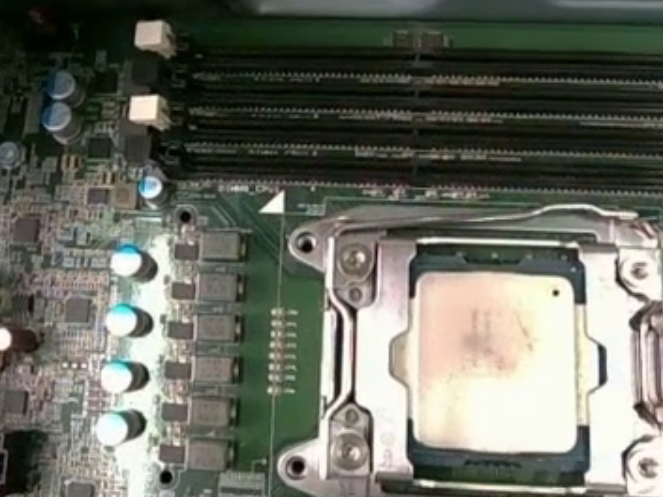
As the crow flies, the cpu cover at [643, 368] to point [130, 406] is 12.6 cm.
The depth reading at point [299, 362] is 18.8 cm.
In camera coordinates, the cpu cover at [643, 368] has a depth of 18.2 cm.
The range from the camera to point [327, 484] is 18.2 cm.
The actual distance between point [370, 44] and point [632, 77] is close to 6.9 cm.
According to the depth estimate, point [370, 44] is 20.0 cm from the camera.
